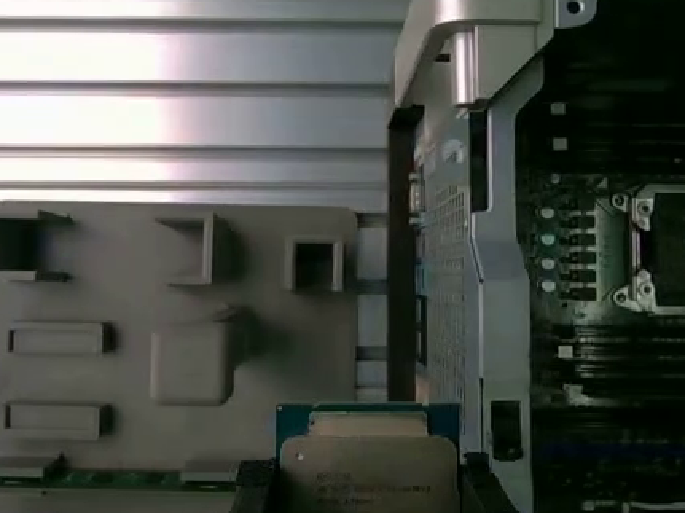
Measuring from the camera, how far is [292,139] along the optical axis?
1.257 feet

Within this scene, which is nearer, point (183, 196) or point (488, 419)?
point (488, 419)

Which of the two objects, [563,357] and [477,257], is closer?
[477,257]

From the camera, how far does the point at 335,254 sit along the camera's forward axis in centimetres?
33.8

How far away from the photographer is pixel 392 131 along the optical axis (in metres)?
0.368

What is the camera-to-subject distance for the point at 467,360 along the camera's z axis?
8.94 inches

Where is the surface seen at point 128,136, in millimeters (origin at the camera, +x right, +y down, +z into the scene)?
(-130, -73, 380)

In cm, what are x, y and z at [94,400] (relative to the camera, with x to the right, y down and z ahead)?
(-14.4, 8.4, 36.7)

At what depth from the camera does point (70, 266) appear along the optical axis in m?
0.369

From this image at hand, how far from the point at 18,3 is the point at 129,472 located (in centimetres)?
29.1

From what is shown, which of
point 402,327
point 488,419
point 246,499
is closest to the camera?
point 246,499

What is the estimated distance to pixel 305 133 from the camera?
383mm

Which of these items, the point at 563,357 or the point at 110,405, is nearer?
the point at 563,357

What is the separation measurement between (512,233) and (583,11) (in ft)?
0.266

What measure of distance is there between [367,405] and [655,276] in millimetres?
263

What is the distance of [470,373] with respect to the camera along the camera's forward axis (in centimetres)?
22.2

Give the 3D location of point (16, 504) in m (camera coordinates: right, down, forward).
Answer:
(-0.188, 0.143, 0.362)

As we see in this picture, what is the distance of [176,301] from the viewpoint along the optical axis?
1.215 feet

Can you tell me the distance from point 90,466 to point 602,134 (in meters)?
0.354

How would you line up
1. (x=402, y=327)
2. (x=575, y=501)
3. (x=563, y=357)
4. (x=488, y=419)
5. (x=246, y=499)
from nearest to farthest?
(x=246, y=499) < (x=488, y=419) < (x=575, y=501) < (x=563, y=357) < (x=402, y=327)

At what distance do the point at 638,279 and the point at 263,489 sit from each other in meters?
0.298

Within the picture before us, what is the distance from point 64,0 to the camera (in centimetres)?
38.1

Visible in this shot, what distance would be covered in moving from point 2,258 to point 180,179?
10.9 cm
